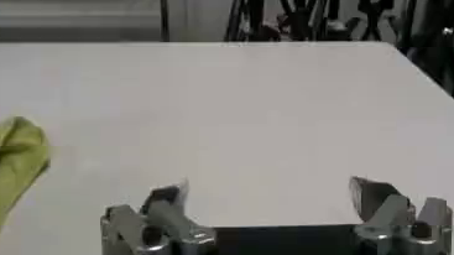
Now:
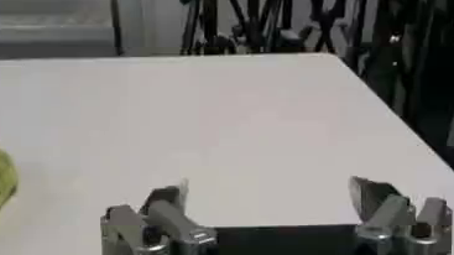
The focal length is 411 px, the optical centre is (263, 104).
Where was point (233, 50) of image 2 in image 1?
[278, 39]
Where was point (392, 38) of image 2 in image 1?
[445, 31]
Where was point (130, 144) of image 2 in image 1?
[181, 126]
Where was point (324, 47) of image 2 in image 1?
[371, 38]
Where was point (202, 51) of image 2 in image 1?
[246, 39]
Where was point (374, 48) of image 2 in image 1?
[424, 41]
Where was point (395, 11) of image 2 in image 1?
[447, 3]
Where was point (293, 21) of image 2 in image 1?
[340, 12]
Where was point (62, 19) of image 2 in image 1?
[111, 6]
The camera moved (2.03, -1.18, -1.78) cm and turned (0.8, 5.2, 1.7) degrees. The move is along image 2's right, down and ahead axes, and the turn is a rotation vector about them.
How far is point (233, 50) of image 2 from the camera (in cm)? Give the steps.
Match in image 1: (278, 39)
Lens distortion: small
Corrected for the turn = (278, 39) rotated by (-0.8, -5.2, -1.7) degrees = (239, 45)
Shift in x = 239 - 233 = 6 px, too small to triangulate
Depth ≈ 133.2 cm
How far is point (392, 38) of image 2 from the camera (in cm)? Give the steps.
Match in image 1: (445, 31)
Lens distortion: small
Corrected for the turn = (445, 31) rotated by (-0.8, -5.2, -1.7) degrees = (400, 35)
Shift in x = 400 - 392 = 8 px, too small to triangulate
Depth ≈ 130.1 cm
